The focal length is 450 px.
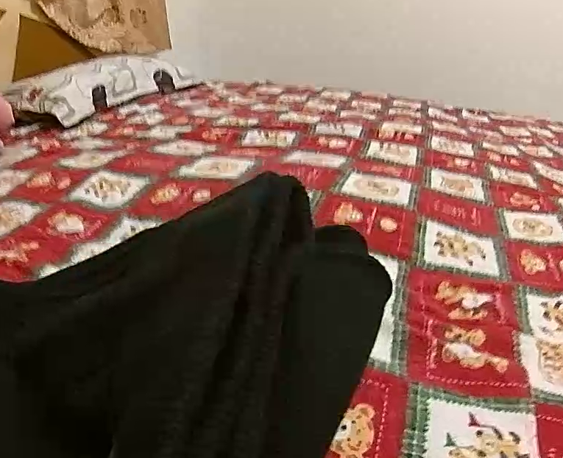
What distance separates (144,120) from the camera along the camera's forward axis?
87.6 cm

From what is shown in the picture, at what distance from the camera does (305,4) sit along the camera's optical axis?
6.542ft

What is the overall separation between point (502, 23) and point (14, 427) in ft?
7.611

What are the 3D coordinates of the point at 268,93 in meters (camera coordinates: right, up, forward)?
(-0.024, 0.373, 1.208)

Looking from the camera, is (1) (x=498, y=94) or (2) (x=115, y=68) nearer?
(2) (x=115, y=68)

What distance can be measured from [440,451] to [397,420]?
0.099 feet

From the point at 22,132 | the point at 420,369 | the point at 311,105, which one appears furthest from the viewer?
the point at 311,105

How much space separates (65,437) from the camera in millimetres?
123

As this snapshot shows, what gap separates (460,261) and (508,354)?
0.421 feet

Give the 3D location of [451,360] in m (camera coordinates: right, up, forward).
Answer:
(0.113, -0.079, 0.271)

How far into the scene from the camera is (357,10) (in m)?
1.956

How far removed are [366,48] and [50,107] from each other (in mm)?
1587

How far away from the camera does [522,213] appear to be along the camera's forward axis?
51.6cm

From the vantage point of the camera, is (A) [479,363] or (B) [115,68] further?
(B) [115,68]

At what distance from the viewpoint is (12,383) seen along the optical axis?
0.131 m

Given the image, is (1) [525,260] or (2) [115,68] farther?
(2) [115,68]

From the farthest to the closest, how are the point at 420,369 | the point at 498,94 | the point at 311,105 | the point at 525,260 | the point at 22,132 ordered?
the point at 498,94 > the point at 311,105 > the point at 22,132 > the point at 525,260 > the point at 420,369

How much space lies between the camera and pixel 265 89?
1.292 meters

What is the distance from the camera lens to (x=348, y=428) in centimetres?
21.5

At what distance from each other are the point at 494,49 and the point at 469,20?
0.568 ft

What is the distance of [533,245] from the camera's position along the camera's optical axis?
0.442m

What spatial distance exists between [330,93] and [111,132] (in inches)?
26.34

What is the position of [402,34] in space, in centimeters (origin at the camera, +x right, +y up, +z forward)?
(59.3, 93.3, 195.4)
